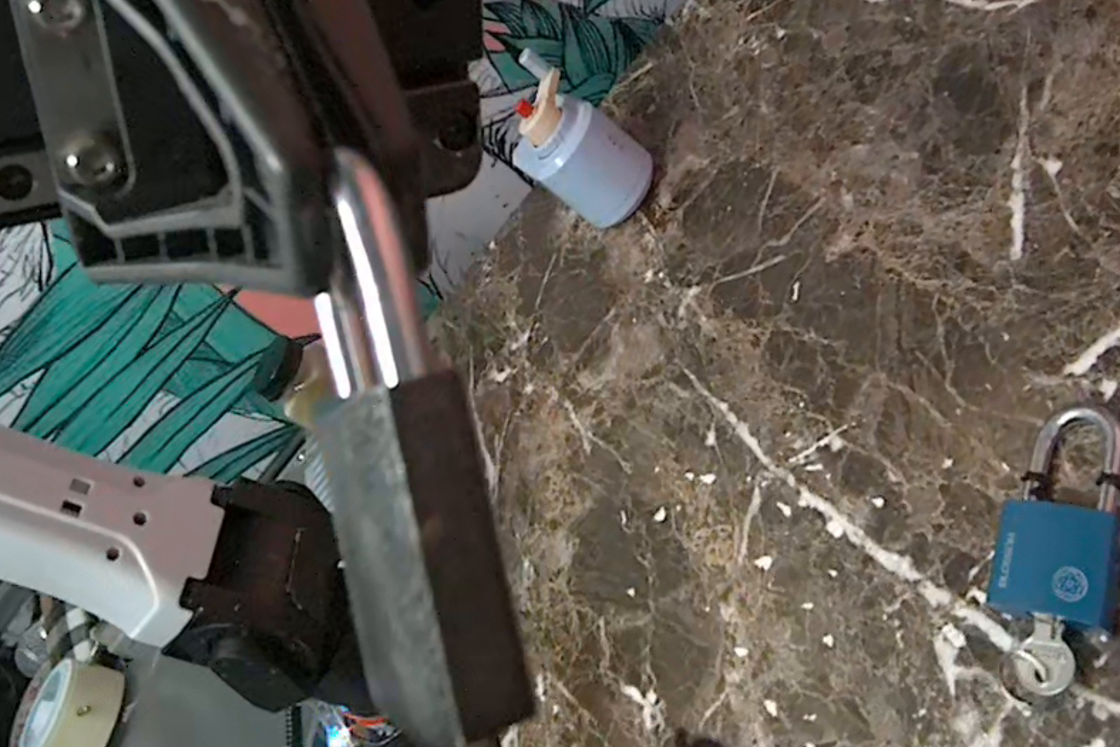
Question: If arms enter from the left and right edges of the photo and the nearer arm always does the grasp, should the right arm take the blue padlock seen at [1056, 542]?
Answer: Yes.

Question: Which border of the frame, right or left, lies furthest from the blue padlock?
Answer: Left.

